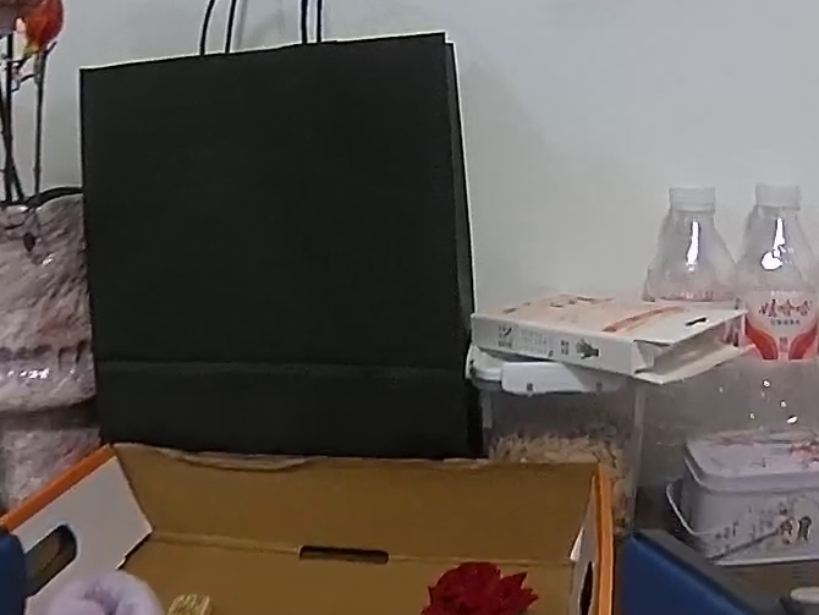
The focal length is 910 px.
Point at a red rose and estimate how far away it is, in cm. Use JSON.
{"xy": [476, 602], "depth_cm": 46.9}
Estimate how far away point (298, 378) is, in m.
0.587
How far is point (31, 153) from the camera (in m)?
0.719
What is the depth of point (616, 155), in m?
0.620
